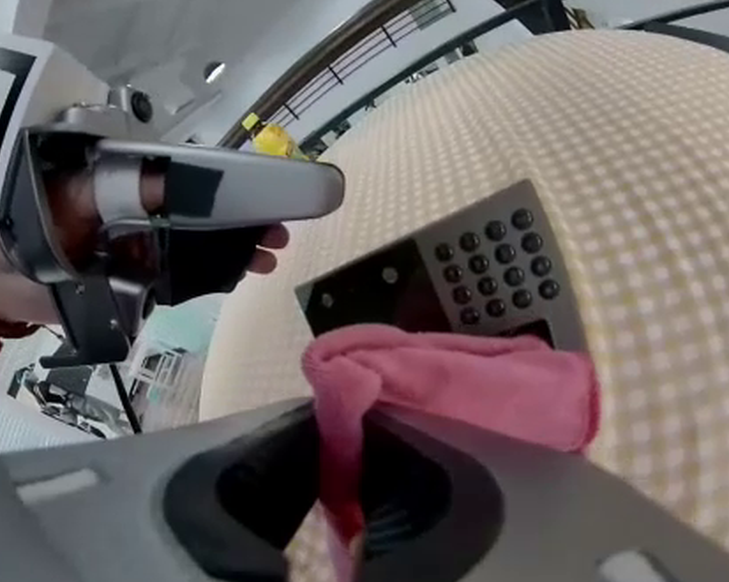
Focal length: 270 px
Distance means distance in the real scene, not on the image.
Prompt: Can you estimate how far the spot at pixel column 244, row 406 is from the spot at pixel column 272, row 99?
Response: Approximately 43.3 inches.

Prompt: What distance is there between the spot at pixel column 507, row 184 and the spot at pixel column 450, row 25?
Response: Approximately 229.5 inches.

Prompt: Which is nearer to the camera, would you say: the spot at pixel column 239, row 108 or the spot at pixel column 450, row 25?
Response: The spot at pixel column 450, row 25.

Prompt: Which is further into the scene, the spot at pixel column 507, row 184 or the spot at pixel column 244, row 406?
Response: The spot at pixel column 244, row 406.

